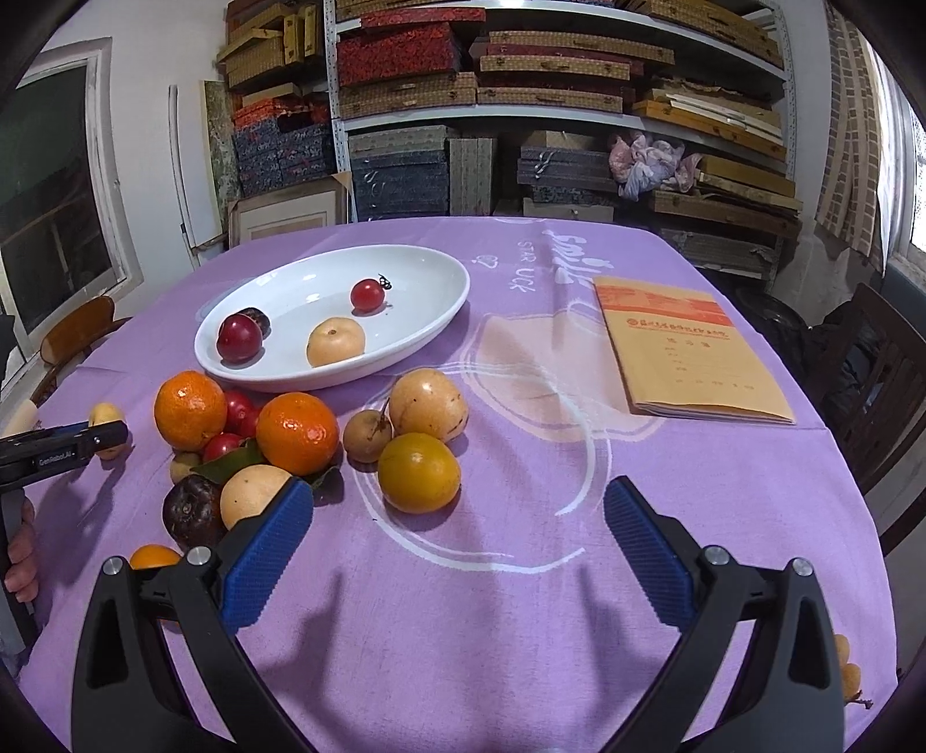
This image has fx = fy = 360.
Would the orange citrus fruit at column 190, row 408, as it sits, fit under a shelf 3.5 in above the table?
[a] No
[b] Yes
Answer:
[b]
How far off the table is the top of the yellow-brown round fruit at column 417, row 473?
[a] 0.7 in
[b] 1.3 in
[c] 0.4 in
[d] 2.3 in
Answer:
[b]
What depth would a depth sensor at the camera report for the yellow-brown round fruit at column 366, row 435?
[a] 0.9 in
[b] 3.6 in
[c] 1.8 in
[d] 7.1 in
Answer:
[d]
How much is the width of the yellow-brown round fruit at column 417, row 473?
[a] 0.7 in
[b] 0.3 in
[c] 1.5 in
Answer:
[c]
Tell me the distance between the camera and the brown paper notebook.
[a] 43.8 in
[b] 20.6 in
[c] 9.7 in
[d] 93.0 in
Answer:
[c]
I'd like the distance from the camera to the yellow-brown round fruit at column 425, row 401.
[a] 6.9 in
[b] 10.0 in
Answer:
[a]
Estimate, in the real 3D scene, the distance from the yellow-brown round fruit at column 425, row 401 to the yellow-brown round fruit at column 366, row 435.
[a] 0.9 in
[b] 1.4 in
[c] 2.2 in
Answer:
[b]
